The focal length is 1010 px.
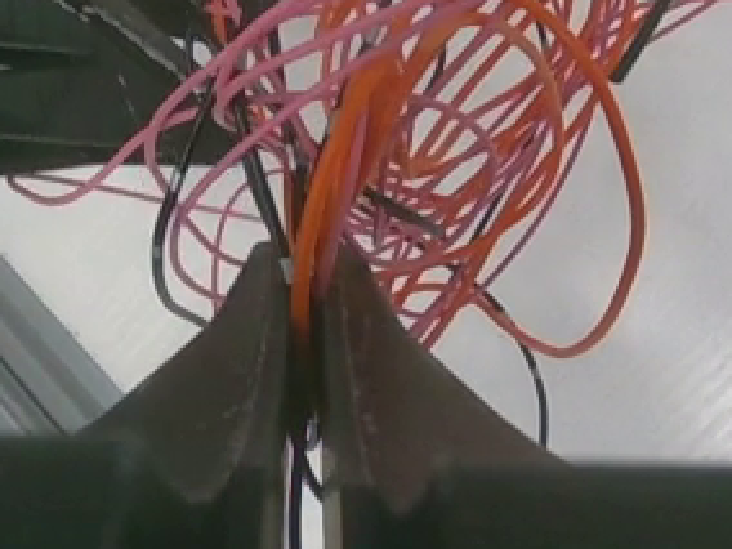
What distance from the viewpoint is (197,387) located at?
0.302 ft

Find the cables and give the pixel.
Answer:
(465, 24)

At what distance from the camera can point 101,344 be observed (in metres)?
0.36

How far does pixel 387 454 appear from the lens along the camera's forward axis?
0.08 meters

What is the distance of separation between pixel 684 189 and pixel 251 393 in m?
0.25

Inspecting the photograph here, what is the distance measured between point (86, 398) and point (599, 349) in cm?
18.1

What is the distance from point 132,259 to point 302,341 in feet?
0.84

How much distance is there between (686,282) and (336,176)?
8.52 inches

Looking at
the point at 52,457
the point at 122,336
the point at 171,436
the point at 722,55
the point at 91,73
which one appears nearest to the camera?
the point at 52,457

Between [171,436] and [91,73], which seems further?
[91,73]

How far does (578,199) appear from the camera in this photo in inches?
12.67

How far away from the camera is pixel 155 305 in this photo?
14.18 inches

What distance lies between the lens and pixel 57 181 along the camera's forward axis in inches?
14.62

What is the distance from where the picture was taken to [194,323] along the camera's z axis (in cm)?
35.0

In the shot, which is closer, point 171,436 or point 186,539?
point 186,539

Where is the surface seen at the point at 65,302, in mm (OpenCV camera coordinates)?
(-110, 10, 370)

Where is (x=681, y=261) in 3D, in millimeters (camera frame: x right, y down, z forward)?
(98, -5, 314)

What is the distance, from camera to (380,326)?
0.11 metres
